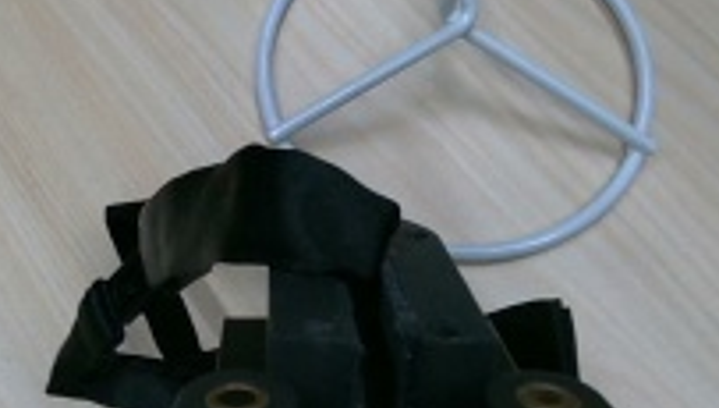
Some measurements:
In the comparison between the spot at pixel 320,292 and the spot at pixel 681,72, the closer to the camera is the spot at pixel 320,292.
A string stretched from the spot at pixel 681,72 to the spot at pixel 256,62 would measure 15.0 centimetres.
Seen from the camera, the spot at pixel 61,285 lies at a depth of 23.4 centimetres.
